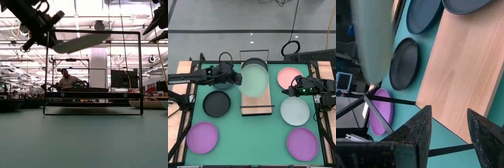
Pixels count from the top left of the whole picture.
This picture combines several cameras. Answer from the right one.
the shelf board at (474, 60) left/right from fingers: 2.8 inches to the right.
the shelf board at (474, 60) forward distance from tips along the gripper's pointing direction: 7.7 inches.
